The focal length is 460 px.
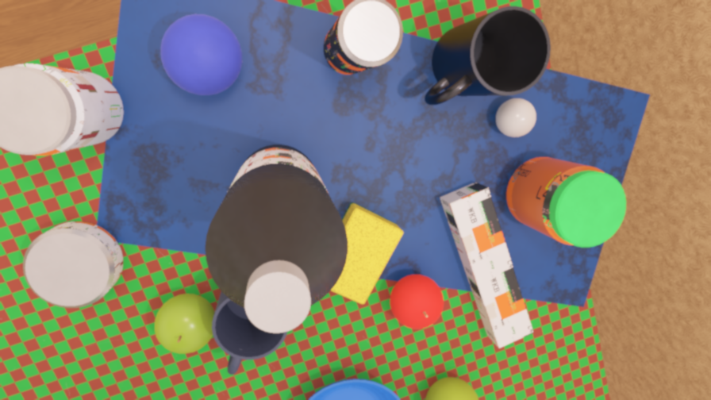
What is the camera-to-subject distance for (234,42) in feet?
1.399

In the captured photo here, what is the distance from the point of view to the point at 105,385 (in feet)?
1.737

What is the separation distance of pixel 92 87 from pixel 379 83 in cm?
27.8

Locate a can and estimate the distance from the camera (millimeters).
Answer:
[363, 36], 365 millimeters

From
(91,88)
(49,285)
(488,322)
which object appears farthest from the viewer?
(488,322)

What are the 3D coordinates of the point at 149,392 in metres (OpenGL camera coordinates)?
(-0.241, -0.225, -0.540)

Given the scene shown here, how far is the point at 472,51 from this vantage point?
40.8 centimetres

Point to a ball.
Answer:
(201, 55)

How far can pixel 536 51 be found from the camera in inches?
17.21

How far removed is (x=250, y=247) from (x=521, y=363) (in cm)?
50.3

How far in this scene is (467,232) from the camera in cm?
52.3

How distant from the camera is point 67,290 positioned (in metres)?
0.466

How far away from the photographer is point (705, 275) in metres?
0.729

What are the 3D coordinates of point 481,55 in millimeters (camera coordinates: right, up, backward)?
(140, 161, -515)

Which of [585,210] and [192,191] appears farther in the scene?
[192,191]

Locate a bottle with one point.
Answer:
[276, 239]

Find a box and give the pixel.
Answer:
(487, 263)

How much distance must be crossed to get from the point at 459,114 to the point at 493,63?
66mm

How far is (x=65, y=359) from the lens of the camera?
1.693 feet

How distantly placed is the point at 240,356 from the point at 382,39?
327 mm

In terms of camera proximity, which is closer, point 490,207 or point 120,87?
point 120,87
